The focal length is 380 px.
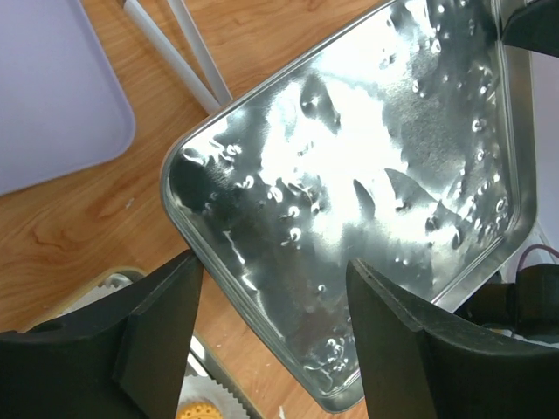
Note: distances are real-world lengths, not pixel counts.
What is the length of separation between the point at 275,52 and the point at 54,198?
28.6 cm

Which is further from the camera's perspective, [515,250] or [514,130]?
[515,250]

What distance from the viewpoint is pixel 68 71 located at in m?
0.29

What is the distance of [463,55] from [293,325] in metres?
0.16

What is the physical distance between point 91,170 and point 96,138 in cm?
2.6

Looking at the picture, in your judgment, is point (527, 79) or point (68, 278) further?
point (68, 278)

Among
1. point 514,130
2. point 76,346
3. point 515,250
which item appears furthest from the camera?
point 515,250

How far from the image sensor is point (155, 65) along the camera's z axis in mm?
344

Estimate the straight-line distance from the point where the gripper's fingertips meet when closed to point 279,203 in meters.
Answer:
0.02

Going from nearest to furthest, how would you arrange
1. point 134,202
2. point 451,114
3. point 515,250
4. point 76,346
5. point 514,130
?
point 76,346, point 451,114, point 514,130, point 515,250, point 134,202

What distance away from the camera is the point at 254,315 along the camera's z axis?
163mm

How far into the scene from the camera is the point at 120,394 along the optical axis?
72 millimetres

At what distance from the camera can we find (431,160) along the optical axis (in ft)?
0.64

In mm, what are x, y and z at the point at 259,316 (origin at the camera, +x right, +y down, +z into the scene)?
(-9, 47, 165)

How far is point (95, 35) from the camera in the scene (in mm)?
309

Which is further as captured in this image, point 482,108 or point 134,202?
point 134,202

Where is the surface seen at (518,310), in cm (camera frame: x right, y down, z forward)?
(29.6, 12.5, 46.4)

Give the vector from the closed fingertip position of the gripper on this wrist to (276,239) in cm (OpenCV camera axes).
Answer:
(0.1, -0.7, 1.1)

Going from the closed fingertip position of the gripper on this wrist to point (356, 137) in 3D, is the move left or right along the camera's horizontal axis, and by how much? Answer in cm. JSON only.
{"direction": "right", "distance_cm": 3.7}

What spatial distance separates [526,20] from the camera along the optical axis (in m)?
0.18

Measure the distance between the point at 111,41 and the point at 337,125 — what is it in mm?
260

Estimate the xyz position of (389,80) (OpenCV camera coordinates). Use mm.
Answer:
(49, -57, 168)

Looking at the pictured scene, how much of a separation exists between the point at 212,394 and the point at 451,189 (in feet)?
0.76

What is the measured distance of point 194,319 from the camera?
0.443 ft

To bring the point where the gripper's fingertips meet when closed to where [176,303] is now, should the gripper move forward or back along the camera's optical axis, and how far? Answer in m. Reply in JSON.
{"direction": "back", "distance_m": 0.039}

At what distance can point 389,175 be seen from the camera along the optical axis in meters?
0.18

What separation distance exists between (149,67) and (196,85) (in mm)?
45
